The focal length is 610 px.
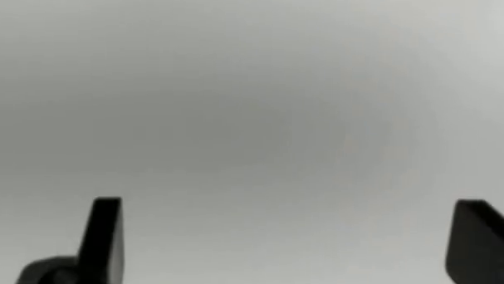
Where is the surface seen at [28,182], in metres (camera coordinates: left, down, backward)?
(0.183, 0.033, -0.481)

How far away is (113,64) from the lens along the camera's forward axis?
467 millimetres

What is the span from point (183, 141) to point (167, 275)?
0.123 meters

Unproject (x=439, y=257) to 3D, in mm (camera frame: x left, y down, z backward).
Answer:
(-166, 104, -570)

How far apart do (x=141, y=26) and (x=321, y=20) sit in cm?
14.1

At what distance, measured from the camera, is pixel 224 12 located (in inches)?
18.58

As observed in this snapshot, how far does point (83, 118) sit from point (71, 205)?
0.076 m

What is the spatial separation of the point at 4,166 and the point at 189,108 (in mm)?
158

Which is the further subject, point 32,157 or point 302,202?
point 302,202

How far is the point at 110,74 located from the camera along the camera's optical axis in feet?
1.538

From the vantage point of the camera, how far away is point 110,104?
1.561 ft

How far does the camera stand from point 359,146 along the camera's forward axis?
524 millimetres

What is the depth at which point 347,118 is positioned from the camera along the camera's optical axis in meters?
0.514

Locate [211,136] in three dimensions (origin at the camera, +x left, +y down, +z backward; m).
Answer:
(0.034, -0.004, -0.498)

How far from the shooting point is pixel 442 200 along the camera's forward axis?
55.3 centimetres

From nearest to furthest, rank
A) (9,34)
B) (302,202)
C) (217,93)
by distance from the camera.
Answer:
(9,34) → (217,93) → (302,202)

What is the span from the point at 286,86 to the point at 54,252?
0.240m

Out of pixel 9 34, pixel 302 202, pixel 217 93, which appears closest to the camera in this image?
pixel 9 34

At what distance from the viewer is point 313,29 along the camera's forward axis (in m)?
0.488

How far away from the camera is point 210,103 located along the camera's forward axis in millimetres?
490

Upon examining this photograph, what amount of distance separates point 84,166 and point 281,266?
0.641ft

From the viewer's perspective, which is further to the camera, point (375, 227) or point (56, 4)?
point (375, 227)
